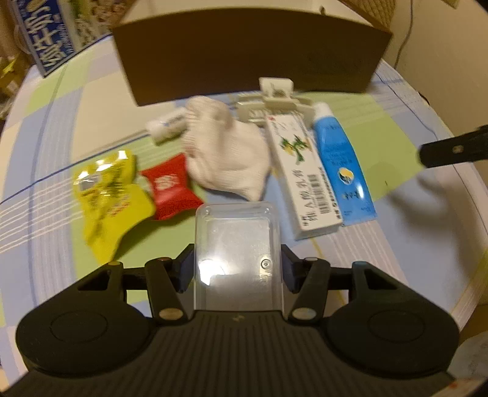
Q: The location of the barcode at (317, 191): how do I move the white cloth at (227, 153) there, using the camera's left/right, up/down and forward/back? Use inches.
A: 3.0 in to the right, 1.2 in down, 0.2 in back.
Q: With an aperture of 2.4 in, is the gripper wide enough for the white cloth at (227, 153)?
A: No.
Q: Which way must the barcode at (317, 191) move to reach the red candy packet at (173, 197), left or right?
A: Left.
